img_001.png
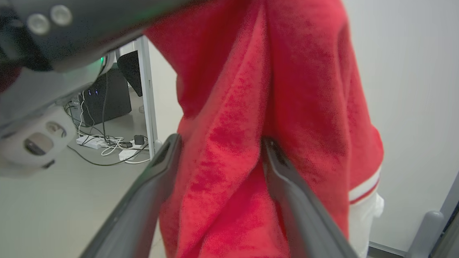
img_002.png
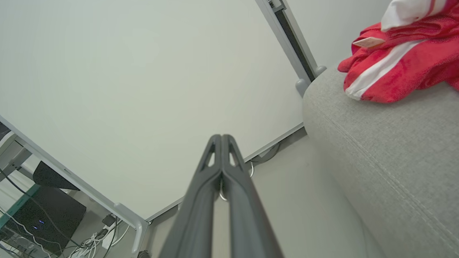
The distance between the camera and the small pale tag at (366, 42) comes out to 268 millimetres.
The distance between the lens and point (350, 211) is 545 millimetres.
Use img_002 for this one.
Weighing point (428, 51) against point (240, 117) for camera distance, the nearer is point (428, 51).
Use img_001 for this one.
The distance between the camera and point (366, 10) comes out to 459 millimetres.
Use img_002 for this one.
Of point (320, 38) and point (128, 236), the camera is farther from point (128, 236).
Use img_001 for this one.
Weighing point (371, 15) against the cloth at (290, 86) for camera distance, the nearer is the cloth at (290, 86).
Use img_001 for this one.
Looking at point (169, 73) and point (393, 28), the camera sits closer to point (393, 28).
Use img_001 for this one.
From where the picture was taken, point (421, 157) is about 503 millimetres away.
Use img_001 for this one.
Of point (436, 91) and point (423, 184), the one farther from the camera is point (423, 184).
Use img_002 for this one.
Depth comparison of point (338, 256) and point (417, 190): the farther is point (338, 256).
